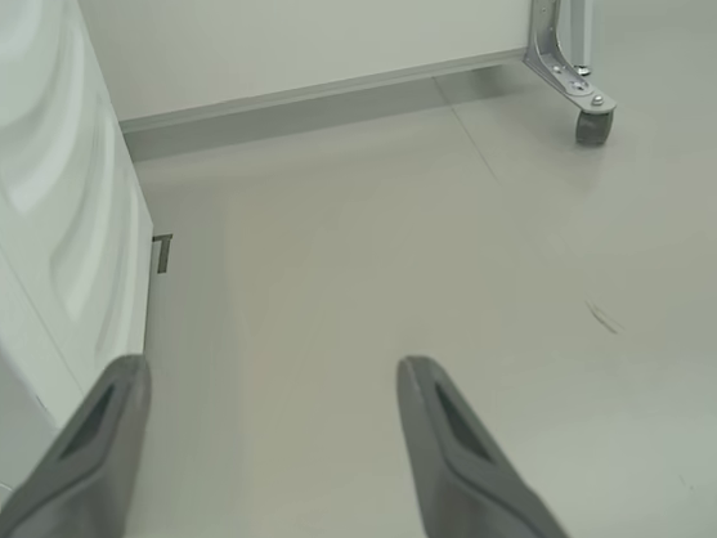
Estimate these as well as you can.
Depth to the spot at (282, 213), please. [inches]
It's 30 inches away.

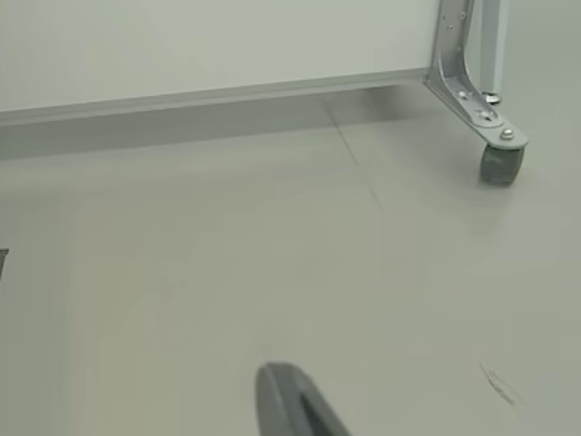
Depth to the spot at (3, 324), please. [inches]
It's 24 inches away.

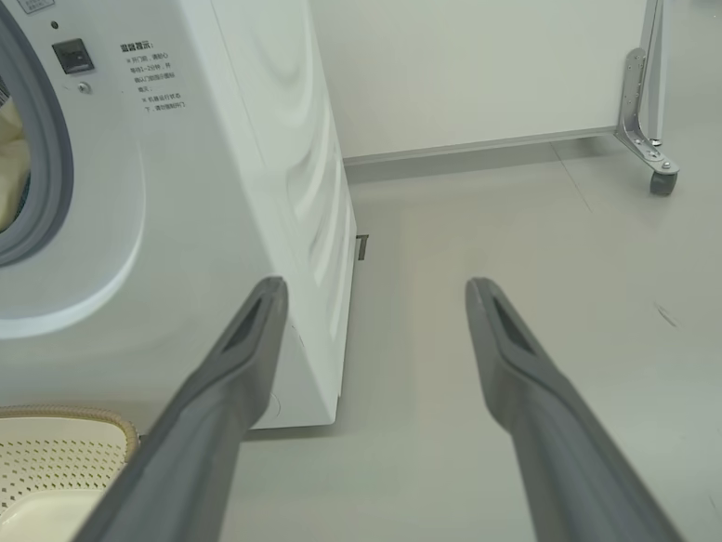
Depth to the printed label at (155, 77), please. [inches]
It's 10 inches away.

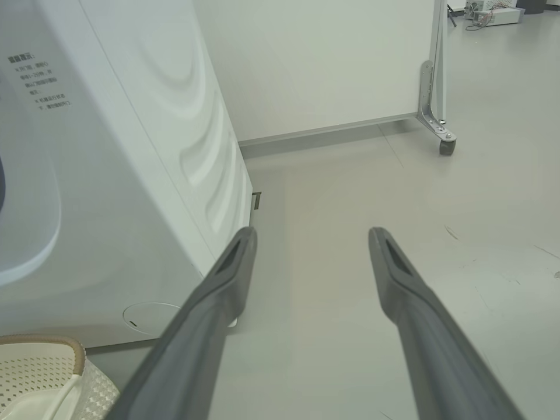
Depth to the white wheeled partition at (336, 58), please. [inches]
It's 29 inches away.

